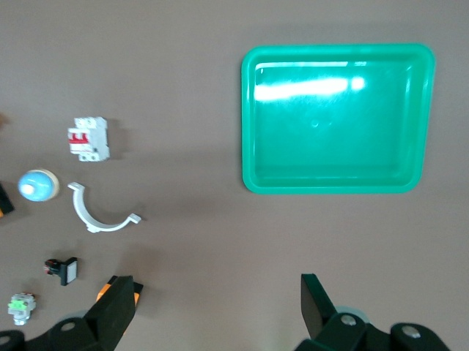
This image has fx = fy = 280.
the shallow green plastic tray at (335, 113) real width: 13.2 in
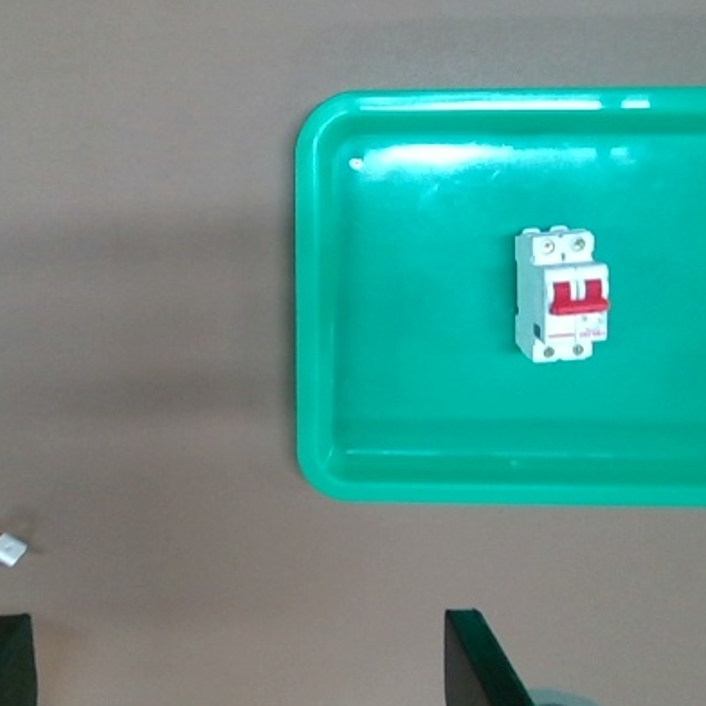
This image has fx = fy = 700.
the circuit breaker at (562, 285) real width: 2.2 in
